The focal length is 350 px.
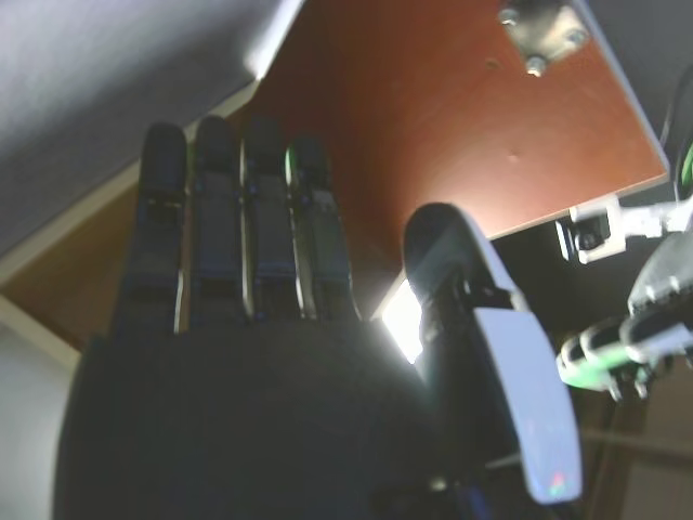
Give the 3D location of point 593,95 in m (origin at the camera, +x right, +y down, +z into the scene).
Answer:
(0.138, -0.103, 0.185)

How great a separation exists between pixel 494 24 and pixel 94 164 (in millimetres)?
275

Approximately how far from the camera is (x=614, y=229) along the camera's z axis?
0.299m

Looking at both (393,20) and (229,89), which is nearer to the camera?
(393,20)

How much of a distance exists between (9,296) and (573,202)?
40.3cm

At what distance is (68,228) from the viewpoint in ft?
0.830

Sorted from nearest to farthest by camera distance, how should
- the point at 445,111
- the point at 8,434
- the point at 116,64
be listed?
the point at 116,64 < the point at 445,111 < the point at 8,434

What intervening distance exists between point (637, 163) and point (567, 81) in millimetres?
64

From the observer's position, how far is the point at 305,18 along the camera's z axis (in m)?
0.254

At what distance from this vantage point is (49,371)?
0.376 meters

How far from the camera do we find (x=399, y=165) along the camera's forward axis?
0.304m

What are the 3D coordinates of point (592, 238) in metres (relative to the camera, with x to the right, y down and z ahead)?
(0.219, -0.036, 0.301)

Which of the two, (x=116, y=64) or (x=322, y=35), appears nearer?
(x=116, y=64)

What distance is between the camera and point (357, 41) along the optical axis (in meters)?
0.244

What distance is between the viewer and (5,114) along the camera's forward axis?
0.145 m

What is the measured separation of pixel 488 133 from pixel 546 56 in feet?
0.195

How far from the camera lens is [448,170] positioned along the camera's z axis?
27.8 centimetres

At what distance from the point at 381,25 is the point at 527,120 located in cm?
11.6

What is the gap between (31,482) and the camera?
0.349 m

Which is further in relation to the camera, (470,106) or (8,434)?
(8,434)

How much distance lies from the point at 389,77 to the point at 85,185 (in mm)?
241

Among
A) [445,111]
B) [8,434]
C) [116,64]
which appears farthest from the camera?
[8,434]

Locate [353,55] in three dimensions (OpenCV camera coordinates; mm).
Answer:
(4, -168, 254)
